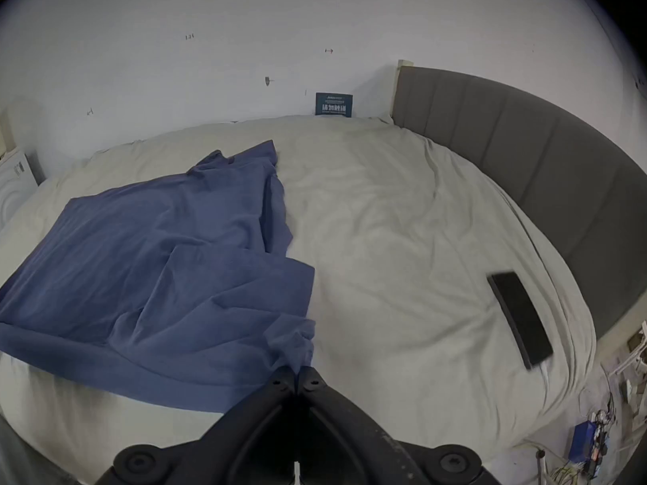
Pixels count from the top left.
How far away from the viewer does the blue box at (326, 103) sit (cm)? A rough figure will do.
87 cm
